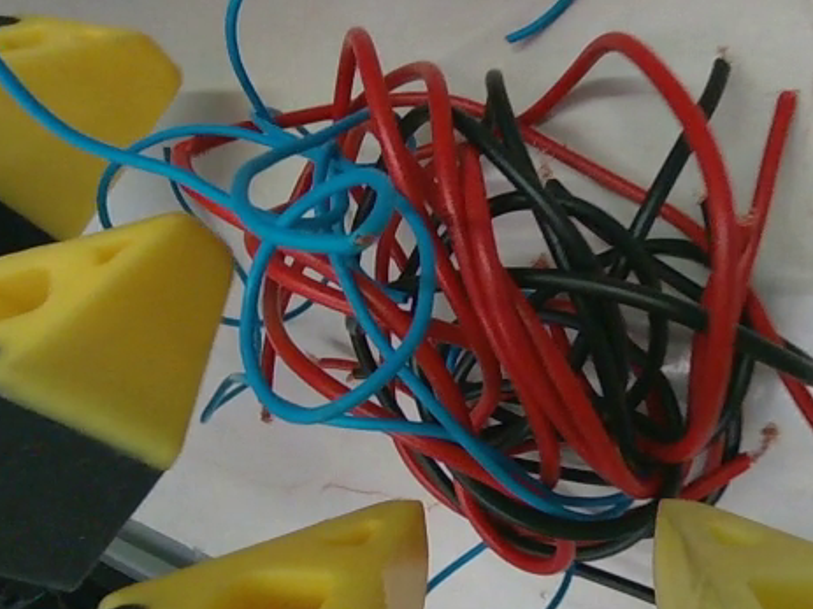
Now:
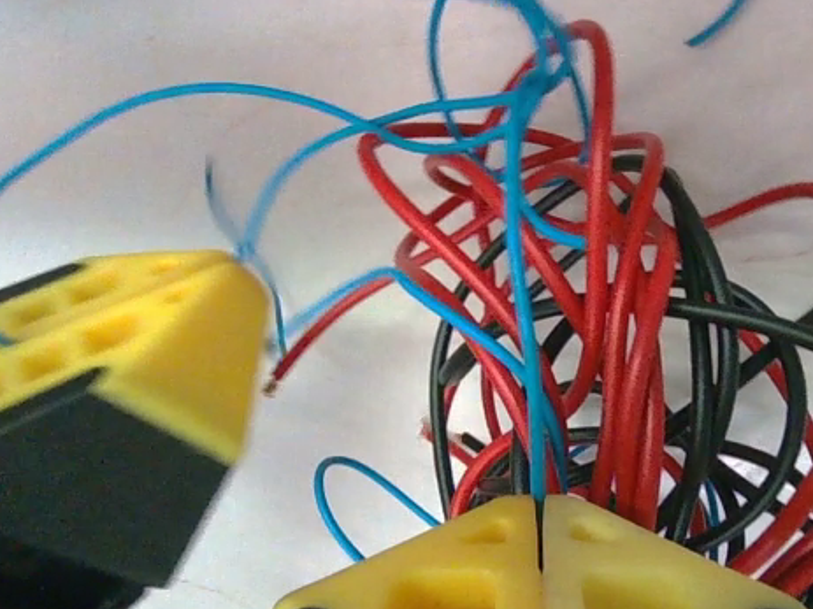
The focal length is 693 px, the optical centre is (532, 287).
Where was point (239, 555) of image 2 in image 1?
hidden
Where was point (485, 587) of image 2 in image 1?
on the gripper
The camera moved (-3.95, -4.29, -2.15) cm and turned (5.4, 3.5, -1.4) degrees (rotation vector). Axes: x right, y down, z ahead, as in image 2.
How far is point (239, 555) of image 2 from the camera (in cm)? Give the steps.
In image 1: hidden, so can't triangulate
Depth by eye ≈ 27.9 cm
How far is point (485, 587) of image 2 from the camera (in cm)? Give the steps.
In image 1: it moves with the camera, so can't triangulate
Depth by eye ≈ 7.1 cm
